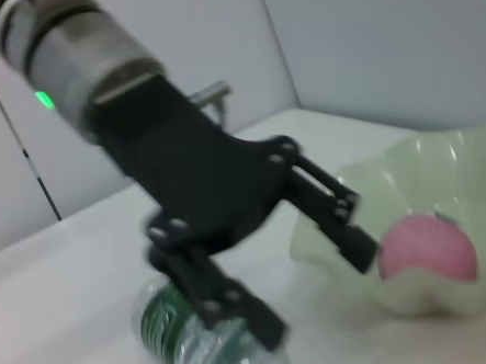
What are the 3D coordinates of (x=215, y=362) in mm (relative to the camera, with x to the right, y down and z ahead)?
(-16, 105, 387)

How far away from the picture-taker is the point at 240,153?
0.330 m

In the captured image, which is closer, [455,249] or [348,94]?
[455,249]

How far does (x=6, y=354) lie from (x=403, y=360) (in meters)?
0.354

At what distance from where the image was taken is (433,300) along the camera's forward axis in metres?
0.401

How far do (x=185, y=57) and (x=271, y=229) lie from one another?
14.19 inches

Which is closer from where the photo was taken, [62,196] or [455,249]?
[455,249]

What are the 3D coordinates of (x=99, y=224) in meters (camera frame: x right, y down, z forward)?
(-0.170, 0.050, 0.798)

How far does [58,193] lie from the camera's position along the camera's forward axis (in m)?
0.883

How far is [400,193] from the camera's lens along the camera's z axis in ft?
1.765

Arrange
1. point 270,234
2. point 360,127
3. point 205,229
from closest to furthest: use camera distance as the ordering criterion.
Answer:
point 205,229
point 270,234
point 360,127

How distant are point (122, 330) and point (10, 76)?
0.415 meters

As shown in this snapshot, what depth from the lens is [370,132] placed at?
0.769m

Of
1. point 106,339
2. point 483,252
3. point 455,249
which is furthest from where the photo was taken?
point 106,339

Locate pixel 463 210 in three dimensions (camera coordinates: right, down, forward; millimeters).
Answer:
(175, 23, 521)

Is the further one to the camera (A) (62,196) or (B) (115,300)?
(A) (62,196)

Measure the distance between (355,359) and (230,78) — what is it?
577 mm

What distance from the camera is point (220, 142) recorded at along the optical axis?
33.1cm

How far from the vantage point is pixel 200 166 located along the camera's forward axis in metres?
0.323

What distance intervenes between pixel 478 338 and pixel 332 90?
0.516 m

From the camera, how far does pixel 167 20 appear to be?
87.6cm

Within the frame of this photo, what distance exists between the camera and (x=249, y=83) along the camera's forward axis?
3.084 feet

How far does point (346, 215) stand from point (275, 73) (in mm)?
627
